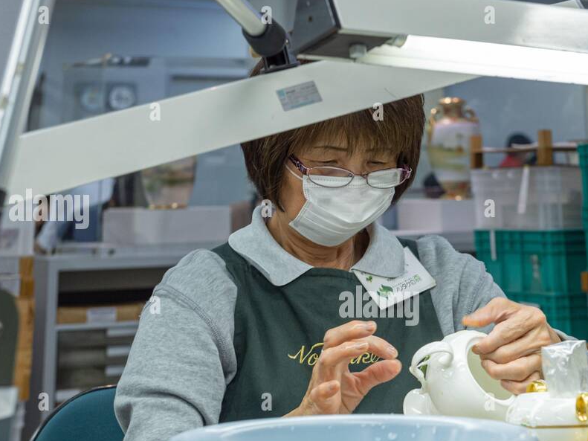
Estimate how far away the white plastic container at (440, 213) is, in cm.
458.2
